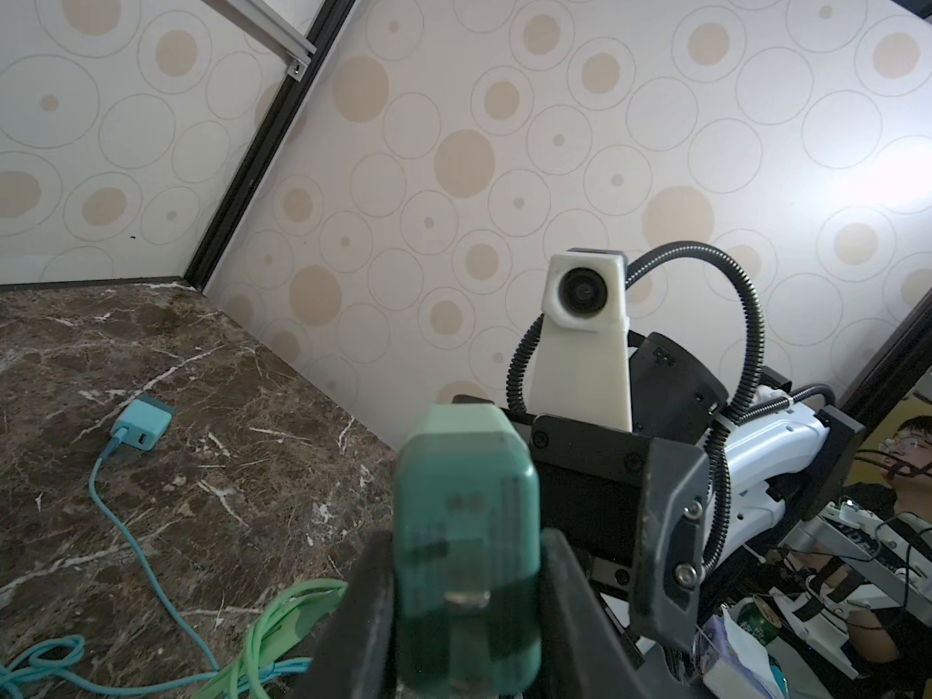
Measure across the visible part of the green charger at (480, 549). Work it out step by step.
Physical span ≈ 2.6 cm
Opposite edges: (394, 551), (539, 549)
Span in pixels = √((539 - 394)² + (551 - 549)²) = 145 px
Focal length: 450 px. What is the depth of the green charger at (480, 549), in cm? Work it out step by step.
Distance from the camera = focal length × physical span / span in pixels = 450 × 2.6 / 145 = 8.1 cm
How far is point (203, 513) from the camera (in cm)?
44.3
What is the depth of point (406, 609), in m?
0.078
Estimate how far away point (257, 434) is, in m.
0.579
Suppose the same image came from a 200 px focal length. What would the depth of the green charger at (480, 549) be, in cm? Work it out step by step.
Distance from the camera = focal length × physical span / span in pixels = 200 × 2.6 / 145 = 3.6 cm
